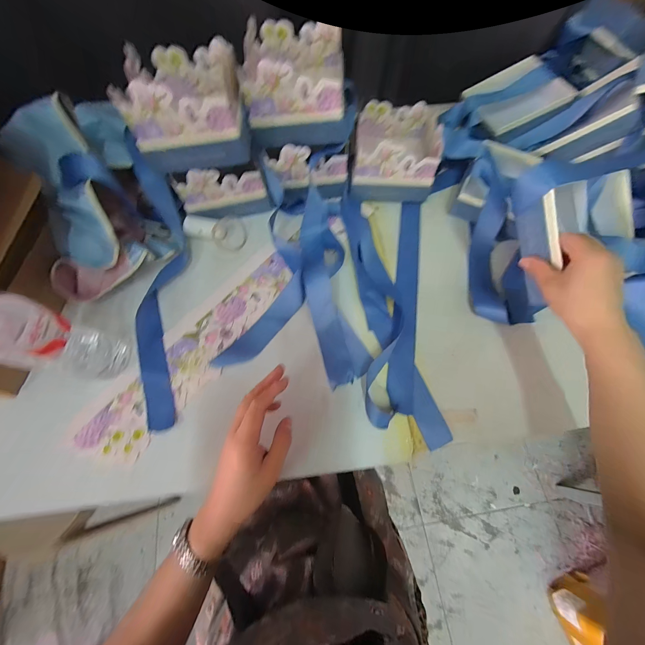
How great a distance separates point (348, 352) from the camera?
0.408 metres

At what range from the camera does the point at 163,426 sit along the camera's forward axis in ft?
1.213

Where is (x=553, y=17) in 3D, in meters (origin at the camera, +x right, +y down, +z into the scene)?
(0.444, -0.586, 0.522)

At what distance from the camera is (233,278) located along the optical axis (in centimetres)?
45.4

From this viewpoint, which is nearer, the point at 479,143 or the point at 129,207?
the point at 129,207

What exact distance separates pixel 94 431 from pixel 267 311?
0.285m

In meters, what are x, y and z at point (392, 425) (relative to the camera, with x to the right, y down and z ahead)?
(0.096, 0.140, 0.369)

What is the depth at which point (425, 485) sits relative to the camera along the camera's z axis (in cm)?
96.8

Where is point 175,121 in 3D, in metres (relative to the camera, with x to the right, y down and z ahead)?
(-0.185, -0.253, 0.342)

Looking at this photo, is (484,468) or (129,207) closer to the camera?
(129,207)

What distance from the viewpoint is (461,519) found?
93.4 cm

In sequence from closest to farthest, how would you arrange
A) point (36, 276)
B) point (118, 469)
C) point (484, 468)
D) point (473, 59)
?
point (118, 469)
point (36, 276)
point (473, 59)
point (484, 468)

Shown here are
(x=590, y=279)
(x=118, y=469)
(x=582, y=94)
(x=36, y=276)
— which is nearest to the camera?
(x=590, y=279)

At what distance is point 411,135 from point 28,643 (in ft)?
5.822

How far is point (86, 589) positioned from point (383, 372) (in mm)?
1265

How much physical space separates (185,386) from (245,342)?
0.104 m

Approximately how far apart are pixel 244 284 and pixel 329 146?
0.261m

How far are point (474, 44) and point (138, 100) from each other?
639 mm

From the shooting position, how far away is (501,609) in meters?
0.845

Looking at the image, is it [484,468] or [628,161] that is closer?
[628,161]

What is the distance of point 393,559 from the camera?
1.436 ft

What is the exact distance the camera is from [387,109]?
49.3 cm

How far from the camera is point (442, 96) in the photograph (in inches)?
23.78
